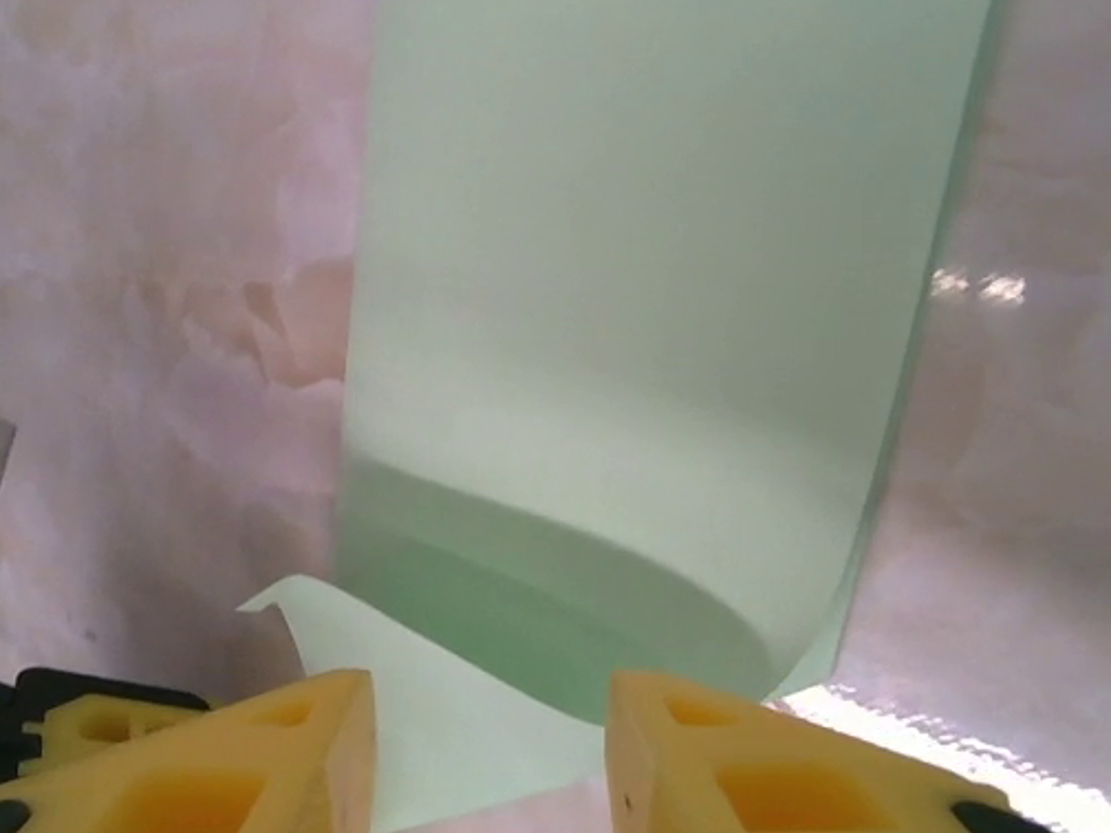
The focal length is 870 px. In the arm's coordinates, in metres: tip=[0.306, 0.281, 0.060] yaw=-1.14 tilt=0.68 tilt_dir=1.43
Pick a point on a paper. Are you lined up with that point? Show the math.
Paper: at (660, 144)
Going straight down, the gripper lands at: (675, 579)
Offset right in the picture: about -0.004 m
Offset up in the picture: about 0.067 m
Picture right, in the arm's axes = (cos(yaw), sin(yaw)) = (cos(-1.14), sin(-1.14)) = (0.418, -0.909)
Picture up, in the arm's axes = (-sin(yaw), cos(yaw)) = (0.909, 0.418)
Move = offset right * picture right + offset up * picture up = -0.004 * (0.418, -0.909) + 0.067 * (0.909, 0.418) = (0.059, 0.032) m
Goal = tip + move = (0.306, 0.281) + (0.059, 0.032) = (0.365, 0.313) m
Distance to move = sqrt(0.059^2 + 0.032^2) = 0.067 m
Lined up (within 0.02 m)? 0.067 >= 0.02, so no
